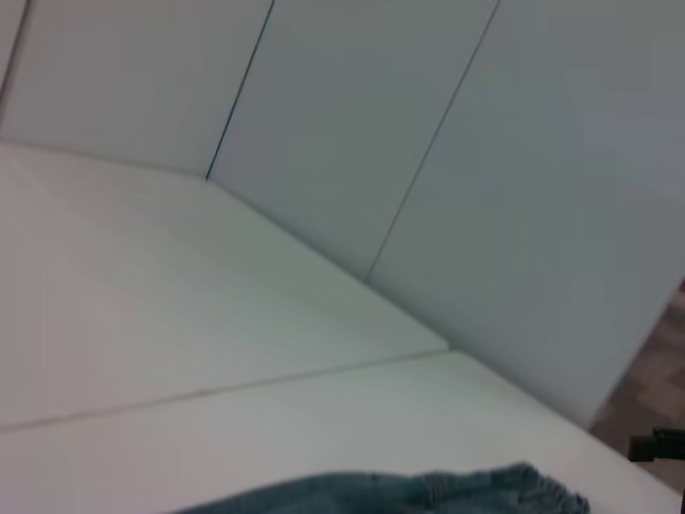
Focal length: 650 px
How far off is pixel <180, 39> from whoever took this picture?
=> 1029 mm.
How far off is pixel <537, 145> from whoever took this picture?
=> 865 mm.
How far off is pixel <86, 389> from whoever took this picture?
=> 483 mm.
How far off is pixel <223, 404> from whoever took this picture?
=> 539 mm.
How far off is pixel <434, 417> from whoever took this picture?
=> 680 mm.
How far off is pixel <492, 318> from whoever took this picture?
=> 902 mm.
